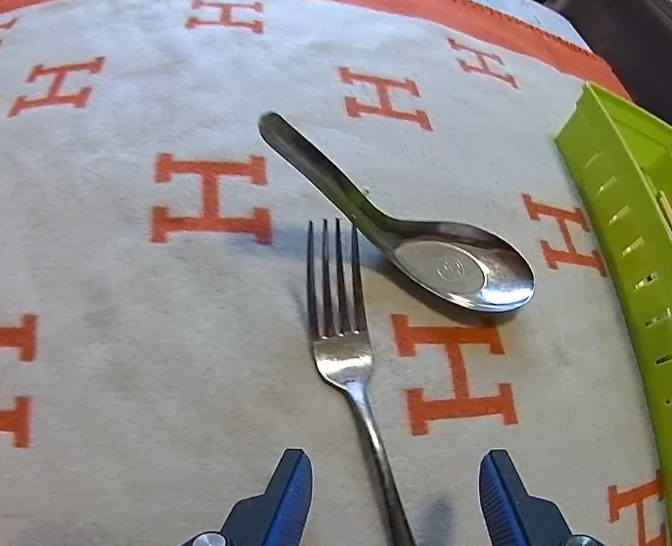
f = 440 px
Comparing the steel soup spoon at 450,267 with the point at 255,313, the nearer to the camera is the point at 255,313.
Comparing the point at 320,301 with the point at 151,464, the nearer to the camera is the point at 151,464.
Comparing the fork at 364,396 with the point at 620,138, the nearer to the camera is the fork at 364,396.
Comparing the point at 491,281 with the point at 159,509, the nearer to the camera is the point at 159,509.
Comparing the cloth at 34,224 with the point at 452,201, the nearer to the camera is the cloth at 34,224.
The actual distance between the cloth at 34,224 and the steel soup spoon at 450,267 is close to 6.6 in.
